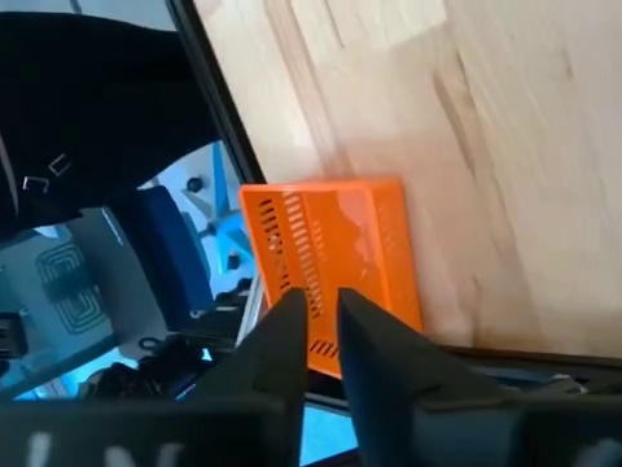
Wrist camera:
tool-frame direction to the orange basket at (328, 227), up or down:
down
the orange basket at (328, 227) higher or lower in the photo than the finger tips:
higher
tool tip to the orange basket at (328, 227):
23.7 cm
